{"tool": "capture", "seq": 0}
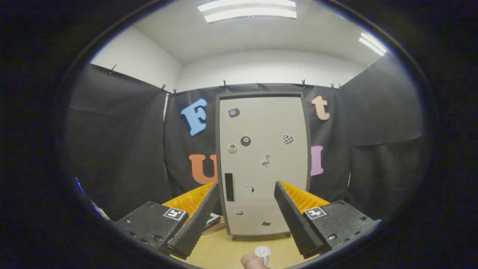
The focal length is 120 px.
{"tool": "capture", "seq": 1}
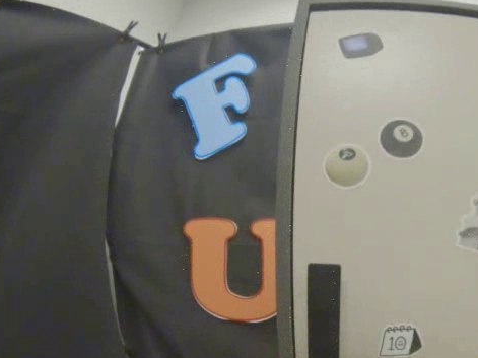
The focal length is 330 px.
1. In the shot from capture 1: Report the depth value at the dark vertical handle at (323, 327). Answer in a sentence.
In camera coordinates, the dark vertical handle at (323, 327) has a depth of 0.290 metres.
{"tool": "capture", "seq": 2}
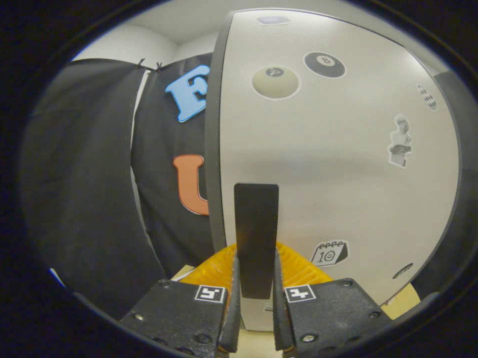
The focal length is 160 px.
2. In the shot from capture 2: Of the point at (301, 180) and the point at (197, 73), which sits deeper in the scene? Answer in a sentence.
Of the point at (301, 180) and the point at (197, 73), the more distant from the viewpoint is the point at (197, 73).
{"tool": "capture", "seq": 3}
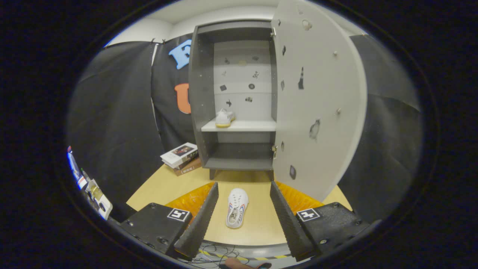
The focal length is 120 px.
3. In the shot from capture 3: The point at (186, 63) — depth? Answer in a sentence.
Looking through the camera, the point at (186, 63) is about 0.600 metres away.
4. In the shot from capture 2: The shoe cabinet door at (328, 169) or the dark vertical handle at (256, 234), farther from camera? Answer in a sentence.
Of the shoe cabinet door at (328, 169) and the dark vertical handle at (256, 234), the one with the larger depth is the shoe cabinet door.
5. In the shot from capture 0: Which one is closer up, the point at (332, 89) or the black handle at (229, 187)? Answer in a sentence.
Depth-wise, of the point at (332, 89) and the black handle at (229, 187), the nearer is the black handle at (229, 187).
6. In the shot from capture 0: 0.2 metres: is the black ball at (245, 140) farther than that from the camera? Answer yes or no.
Yes.
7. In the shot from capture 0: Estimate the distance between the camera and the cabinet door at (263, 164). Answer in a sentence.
The distance from the camera to the cabinet door at (263, 164) is 0.463 metres.
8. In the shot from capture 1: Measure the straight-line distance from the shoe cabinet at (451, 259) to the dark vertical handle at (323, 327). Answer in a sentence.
The 3D distance between the shoe cabinet at (451, 259) and the dark vertical handle at (323, 327) comes to 0.153 metres.
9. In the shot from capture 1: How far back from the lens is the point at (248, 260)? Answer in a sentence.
The point at (248, 260) has a depth from the camera of 0.809 metres.
